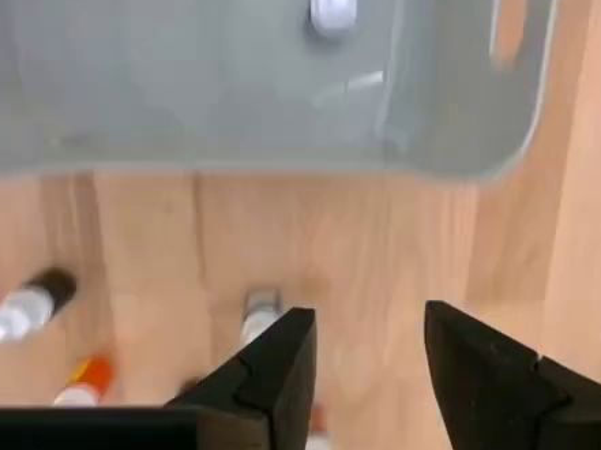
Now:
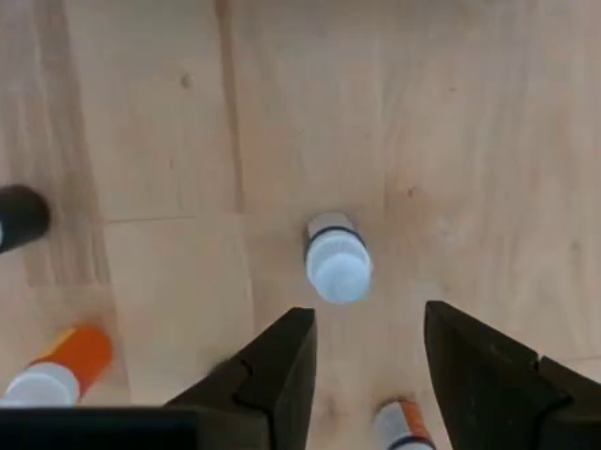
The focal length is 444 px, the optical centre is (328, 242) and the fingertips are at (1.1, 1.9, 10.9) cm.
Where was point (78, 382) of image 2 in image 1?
[99, 395]
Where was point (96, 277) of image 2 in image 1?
[104, 326]
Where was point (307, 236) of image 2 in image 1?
[248, 302]
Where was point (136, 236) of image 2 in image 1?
[134, 301]
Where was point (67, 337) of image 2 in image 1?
[87, 365]
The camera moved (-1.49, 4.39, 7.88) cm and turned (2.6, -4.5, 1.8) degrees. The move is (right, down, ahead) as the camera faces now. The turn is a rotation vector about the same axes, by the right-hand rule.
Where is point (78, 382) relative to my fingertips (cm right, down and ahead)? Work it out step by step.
Same point in image 1: (99, 395)
Lens distortion: small
With the camera's turn undone = (99, 395) rotated by (-2.6, 4.5, -1.8) degrees = (143, 418)
Disparity in x = 143 - 78 = 65 px
Pixels from centre = 143 - 328 = -185 px
Depth = (focal length * move right - pixels from centre * move ahead) / disparity = (444 * (-1.49) - (-185) * 7.88) / 65 = (-661.56 - (-1457.8)) / 65 = 796.24 / 65 = 12.2 cm
Right of the camera = (x - centre x) * depth / focal length = (78 - 328) * 12.2 / 444 = -6.9 cm
Down from the camera = (y - centre y) * depth / focal length = (382 - 242) * 12.2 / 444 = 3.8 cm
From the fingertips = (right, down, depth) - fingertips = (-6.9, 3.8, 12.2) - (1.1, 1.9, 10.9) = (-8.0, 1.9, 1.3) cm
Would closing now pinch that exact spot? no
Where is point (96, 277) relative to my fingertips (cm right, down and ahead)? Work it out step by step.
Same point in image 1: (104, 326)
Lens distortion: small
With the camera's turn undone = (104, 326) rotated by (-2.6, 4.5, -1.8) degrees = (147, 350)
Disparity in y = 350 - 277 = 73 px
Pixels from centre = 350 - 242 = 108 px
Depth = (focal length * move down - pixels from centre * move ahead) / disparity = (444 * 4.39 - 108 * 7.88) / 73 = (1949.16 - 851.04) / 73 = 1098.12 / 73 = 15.0 cm
Right of the camera = (x - centre x) * depth / focal length = (96 - 328) * 15.0 / 444 = -7.8 cm
Down from the camera = (y - centre y) * depth / focal length = (277 - 242) * 15.0 / 444 = 1.2 cm
From the fingertips = (right, down, depth) - fingertips = (-7.8, 1.2, 15.0) - (1.1, 1.9, 10.9) = (-8.9, -0.7, 4.1) cm
Would closing now pinch that exact spot? no
